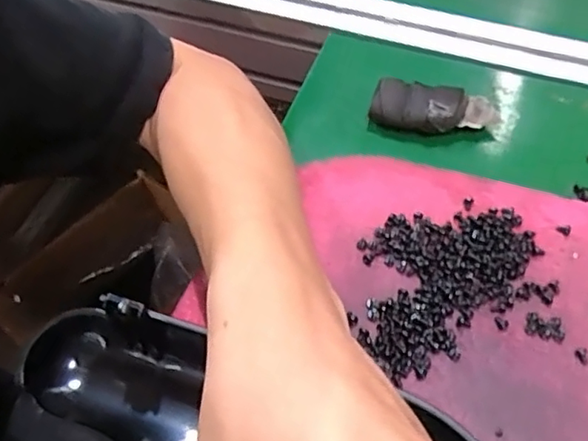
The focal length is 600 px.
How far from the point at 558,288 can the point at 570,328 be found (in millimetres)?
20

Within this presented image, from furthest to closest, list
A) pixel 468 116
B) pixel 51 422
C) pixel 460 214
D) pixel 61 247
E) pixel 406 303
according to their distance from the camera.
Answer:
pixel 61 247 → pixel 468 116 → pixel 460 214 → pixel 406 303 → pixel 51 422

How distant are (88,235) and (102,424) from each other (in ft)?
2.909

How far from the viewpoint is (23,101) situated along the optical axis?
29.0 centimetres

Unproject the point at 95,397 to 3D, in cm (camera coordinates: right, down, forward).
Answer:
(-8.0, 7.1, 24.1)

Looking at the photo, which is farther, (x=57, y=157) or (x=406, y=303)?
(x=57, y=157)

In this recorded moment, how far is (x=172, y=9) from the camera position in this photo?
44.8cm

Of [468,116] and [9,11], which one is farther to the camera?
[468,116]

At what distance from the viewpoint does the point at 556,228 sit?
0.303 meters

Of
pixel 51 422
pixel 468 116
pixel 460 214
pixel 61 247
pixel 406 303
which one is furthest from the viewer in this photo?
pixel 61 247

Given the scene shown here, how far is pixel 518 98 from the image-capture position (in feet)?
1.204

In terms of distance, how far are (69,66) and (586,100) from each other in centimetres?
29.5

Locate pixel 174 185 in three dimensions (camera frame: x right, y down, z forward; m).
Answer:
(-0.056, -0.017, 0.283)

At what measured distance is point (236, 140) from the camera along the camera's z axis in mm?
265

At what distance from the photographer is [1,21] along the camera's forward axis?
0.908ft

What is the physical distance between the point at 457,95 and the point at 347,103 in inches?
2.52

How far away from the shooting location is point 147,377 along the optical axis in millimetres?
249

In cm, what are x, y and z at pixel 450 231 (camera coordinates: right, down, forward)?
(7.8, 0.6, 29.9)

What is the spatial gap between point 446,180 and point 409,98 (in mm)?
55

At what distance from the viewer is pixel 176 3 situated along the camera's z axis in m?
0.443

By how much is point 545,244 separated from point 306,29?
0.223 m

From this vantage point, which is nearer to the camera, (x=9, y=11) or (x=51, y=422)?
(x=51, y=422)

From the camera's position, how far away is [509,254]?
0.949 ft
